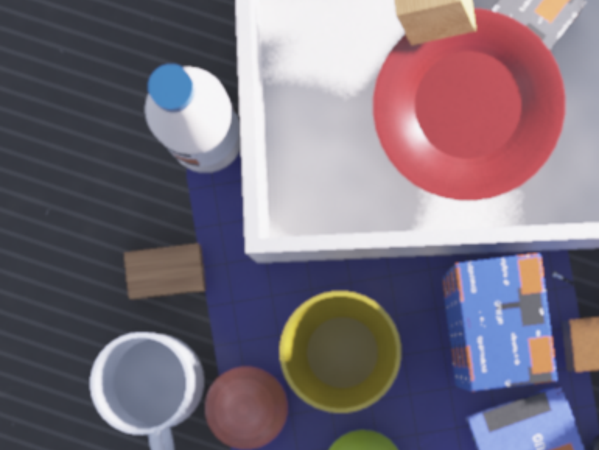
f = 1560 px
> How far away does the spot at (458, 158) sit from the point where this was shot?
Roughly 1.21 m
> Depth reading at the spot at (469, 234)?
Roughly 1.14 m
> At what distance from the camera does the spot at (234, 56) appear?
Roughly 1.28 m
> In this image, is the spot at (199, 438) over 0.7 m away from the camera?
Yes
> What's the depth of the spot at (137, 125) in this frame?
Roughly 1.28 m
> What's the spatial distance between the spot at (458, 158) and the spot at (305, 193)?
Roughly 0.13 m
> Estimate the true distance between the spot at (137, 125) and the spot at (469, 234).
Roughly 0.30 m
